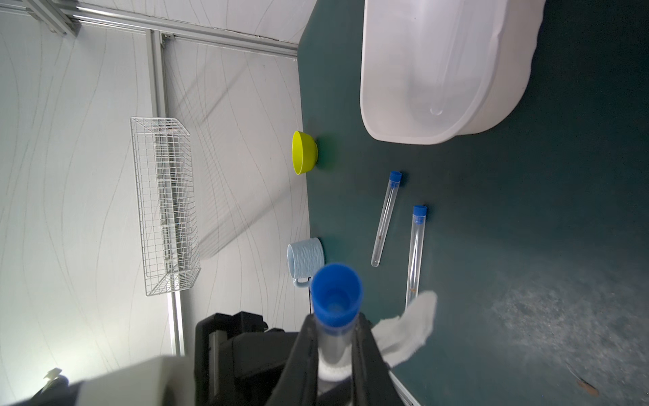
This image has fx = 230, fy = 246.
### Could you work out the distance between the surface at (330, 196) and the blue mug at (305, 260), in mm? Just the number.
180

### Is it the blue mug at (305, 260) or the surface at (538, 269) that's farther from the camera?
blue mug at (305, 260)

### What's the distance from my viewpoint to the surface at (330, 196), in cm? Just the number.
55.3

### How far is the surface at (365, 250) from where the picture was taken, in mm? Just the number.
420

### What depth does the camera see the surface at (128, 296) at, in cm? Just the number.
58.7

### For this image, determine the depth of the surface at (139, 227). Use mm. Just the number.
595

